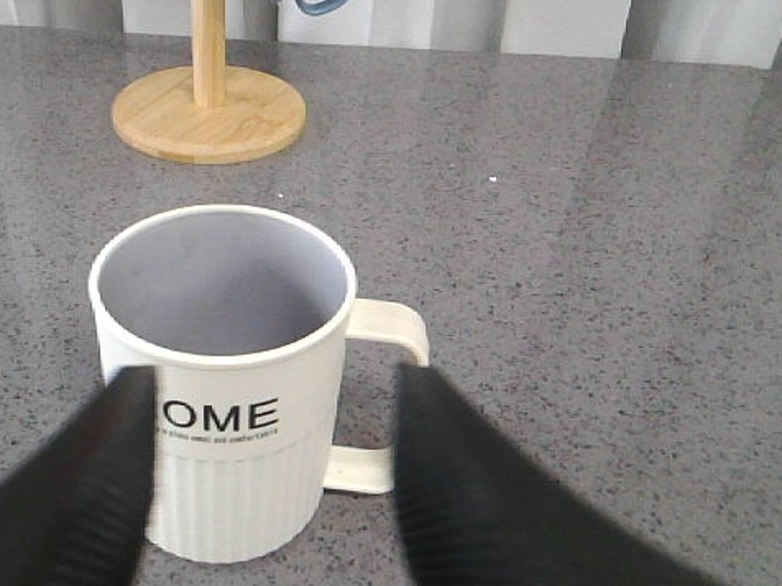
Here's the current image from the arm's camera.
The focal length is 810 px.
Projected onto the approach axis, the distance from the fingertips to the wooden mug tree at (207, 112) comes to 17 inches.
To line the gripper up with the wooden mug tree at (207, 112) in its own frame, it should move 2 inches to the left and 2 inches down.
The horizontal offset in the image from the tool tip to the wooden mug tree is 2 inches to the left.
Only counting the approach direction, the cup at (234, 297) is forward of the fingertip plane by 7 inches.
